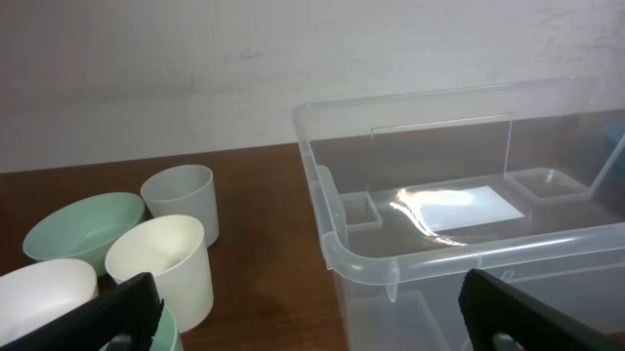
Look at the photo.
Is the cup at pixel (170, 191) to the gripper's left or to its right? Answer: left
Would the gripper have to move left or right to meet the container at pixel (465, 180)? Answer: right
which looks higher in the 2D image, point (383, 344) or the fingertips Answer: the fingertips
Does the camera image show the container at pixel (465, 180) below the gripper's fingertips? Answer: no
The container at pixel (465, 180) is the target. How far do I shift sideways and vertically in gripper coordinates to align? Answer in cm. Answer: right: 21.6 cm / down: 13.3 cm
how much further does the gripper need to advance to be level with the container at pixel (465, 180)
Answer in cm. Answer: roughly 33.3 cm
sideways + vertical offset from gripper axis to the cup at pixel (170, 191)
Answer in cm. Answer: left: 16.6 cm / down: 10.5 cm
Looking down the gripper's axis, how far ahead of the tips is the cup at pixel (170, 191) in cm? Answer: roughly 25.0 cm
